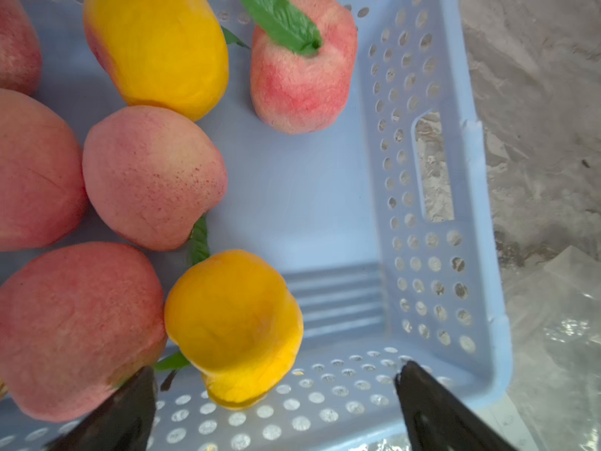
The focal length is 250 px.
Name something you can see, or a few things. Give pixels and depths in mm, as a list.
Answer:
- perforated blue plastic basket (485, 234): 151 mm

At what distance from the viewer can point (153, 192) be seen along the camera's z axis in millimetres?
109

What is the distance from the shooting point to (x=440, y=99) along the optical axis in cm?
17.0

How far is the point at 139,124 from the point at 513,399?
367 millimetres

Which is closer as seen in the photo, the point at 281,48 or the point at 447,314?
the point at 281,48

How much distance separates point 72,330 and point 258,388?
8.4 cm

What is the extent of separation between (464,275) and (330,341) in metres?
0.10

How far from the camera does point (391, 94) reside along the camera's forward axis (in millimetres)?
202

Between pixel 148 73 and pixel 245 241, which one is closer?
pixel 148 73

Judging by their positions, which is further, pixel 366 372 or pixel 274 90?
pixel 366 372

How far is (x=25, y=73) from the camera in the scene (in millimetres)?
111

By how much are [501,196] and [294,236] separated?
22.5 cm

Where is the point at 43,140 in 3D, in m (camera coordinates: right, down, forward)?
(-0.118, -0.036, 0.105)

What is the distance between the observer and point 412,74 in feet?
0.61

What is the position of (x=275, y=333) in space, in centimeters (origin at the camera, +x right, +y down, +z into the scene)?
(-1.3, 5.0, 12.2)

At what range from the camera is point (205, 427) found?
121 mm

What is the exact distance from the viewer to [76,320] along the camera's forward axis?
0.09m

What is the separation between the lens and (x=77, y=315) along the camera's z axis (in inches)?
3.72
